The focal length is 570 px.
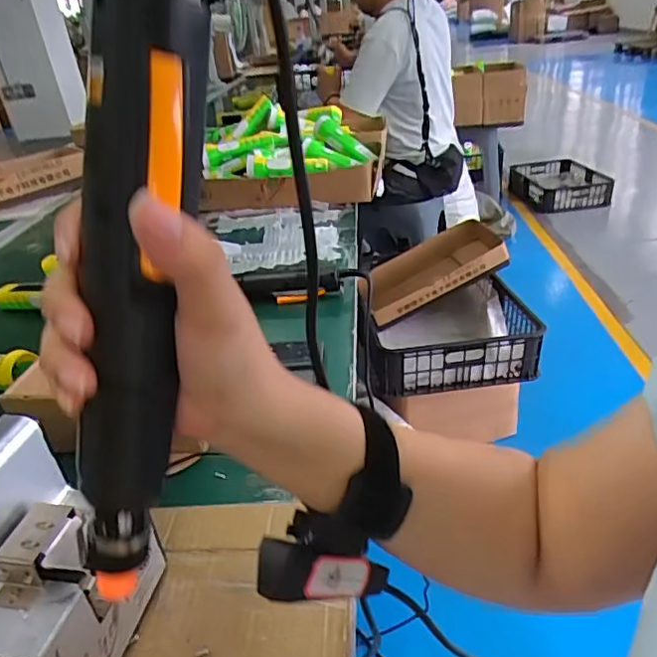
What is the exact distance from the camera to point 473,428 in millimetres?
1502

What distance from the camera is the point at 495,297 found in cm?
147.5

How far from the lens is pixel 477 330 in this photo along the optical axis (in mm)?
1599

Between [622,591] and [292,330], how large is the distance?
492mm

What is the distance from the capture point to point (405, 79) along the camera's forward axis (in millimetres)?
1664

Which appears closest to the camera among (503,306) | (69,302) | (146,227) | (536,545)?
(146,227)

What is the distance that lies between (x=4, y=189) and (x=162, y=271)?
1.39 meters

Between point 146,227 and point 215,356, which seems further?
point 215,356

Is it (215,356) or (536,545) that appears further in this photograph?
(536,545)

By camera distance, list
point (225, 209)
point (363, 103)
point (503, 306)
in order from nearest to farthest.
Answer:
point (225, 209)
point (503, 306)
point (363, 103)

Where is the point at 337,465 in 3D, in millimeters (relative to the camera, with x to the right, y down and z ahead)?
(4, 66, 270)

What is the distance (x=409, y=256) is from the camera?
1621mm

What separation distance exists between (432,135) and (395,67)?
23.0 centimetres

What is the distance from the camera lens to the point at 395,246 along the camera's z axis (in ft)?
7.08

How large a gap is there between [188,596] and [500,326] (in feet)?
4.03

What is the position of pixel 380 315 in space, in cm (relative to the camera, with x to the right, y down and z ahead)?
(13.8, -3.3, 153.6)

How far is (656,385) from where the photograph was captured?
0.869ft

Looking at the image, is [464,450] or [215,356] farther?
[464,450]

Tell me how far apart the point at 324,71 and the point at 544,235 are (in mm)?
1409

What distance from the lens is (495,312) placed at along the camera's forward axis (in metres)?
1.47

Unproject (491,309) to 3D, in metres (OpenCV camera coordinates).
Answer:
(0.421, -0.047, 1.486)

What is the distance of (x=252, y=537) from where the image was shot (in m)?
0.44

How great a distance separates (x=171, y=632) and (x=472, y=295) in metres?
1.33
